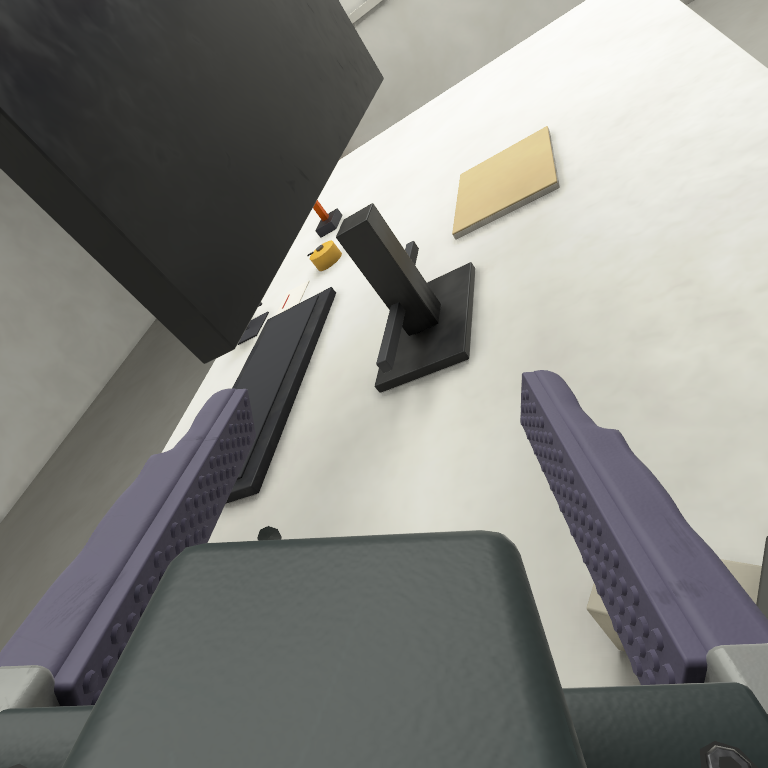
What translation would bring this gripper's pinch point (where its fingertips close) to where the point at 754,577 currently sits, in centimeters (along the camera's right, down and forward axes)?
(20.3, 10.0, 13.6)

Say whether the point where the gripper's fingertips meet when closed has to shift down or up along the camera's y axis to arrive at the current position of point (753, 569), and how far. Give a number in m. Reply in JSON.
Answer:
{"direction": "down", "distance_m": 0.096}

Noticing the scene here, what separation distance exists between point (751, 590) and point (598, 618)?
8.6 cm

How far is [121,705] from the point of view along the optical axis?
0.117 feet

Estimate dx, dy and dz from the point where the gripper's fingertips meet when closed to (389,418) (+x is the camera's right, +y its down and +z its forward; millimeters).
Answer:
(7, 38, 549)

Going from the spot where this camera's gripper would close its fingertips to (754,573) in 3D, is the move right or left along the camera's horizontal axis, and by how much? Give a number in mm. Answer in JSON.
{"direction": "right", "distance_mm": 203}

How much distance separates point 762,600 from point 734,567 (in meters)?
0.052

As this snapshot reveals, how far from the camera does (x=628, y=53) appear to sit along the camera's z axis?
1129 millimetres

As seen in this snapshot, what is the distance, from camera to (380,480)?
0.641 meters

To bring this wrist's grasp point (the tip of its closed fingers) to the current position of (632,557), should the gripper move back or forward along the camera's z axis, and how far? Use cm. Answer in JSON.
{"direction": "back", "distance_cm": 7.8}

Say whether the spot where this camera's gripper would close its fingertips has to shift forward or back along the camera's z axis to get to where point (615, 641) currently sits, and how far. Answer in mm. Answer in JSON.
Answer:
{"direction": "forward", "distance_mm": 196}

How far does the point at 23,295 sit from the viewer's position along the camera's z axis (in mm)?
4668

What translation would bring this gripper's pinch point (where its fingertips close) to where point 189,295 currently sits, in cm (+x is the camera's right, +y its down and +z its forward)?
(-13.7, -6.8, 22.2)

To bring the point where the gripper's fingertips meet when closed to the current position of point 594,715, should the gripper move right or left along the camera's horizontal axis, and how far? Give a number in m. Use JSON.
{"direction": "right", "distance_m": 0.021}

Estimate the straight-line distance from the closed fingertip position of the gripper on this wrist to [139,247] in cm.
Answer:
27.3

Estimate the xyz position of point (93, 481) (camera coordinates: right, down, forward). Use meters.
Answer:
(-1.819, 0.610, 3.486)

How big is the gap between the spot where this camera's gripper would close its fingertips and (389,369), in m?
0.517

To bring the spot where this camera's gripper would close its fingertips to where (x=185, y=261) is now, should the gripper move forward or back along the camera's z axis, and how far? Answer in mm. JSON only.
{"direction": "forward", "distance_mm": 229}

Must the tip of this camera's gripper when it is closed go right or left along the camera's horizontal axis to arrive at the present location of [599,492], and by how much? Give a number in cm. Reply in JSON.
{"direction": "right", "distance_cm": 4.1}
